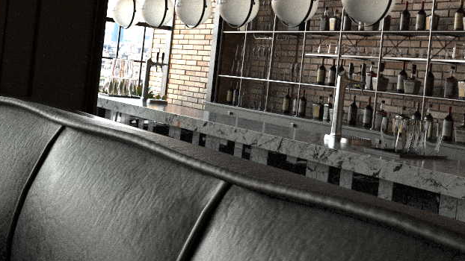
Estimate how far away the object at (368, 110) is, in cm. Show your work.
Endpoints: (370, 96), (367, 128)
True size ≈ 31.8 cm
Size in the image = √((370 − 367)² + (128 − 96)²) = 32 px
Focal length ≈ 660 px
Depth = focal length × true size ÷ size in the image = 660 × 31.8 ÷ 32 = 655.9 cm
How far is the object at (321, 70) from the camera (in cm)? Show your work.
Endpoints: (322, 59), (322, 84)
True size ≈ 27.6 cm
Size in the image = 84 − 59 = 25 px
Depth = focal length × true size ÷ size in the image = 660 × 27.6 ÷ 25 = 728.6 cm
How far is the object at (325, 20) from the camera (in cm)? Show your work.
Endpoints: (325, 7), (324, 31)
True size ≈ 26.4 cm
Size in the image = √((325 − 324)² + (31 − 7)²) = 24 px
Depth = focal length × true size ÷ size in the image = 660 × 26.4 ÷ 24 = 726.0 cm
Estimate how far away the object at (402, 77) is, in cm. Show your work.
Endpoints: (405, 62), (398, 92)
True size ≈ 29.4 cm
Size in the image = √((405 − 398)² + (92 − 62)²) = 31 px
Depth = focal length × true size ÷ size in the image = 660 × 29.4 ÷ 31 = 625.9 cm
